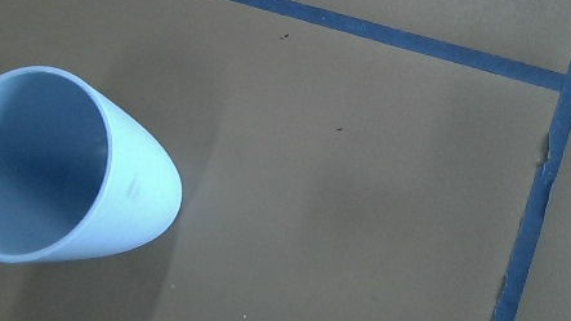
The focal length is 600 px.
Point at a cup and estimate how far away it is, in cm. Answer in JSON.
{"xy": [49, 175], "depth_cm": 30.5}
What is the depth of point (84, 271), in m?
0.331
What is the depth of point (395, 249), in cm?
30.6
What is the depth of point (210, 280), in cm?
31.8
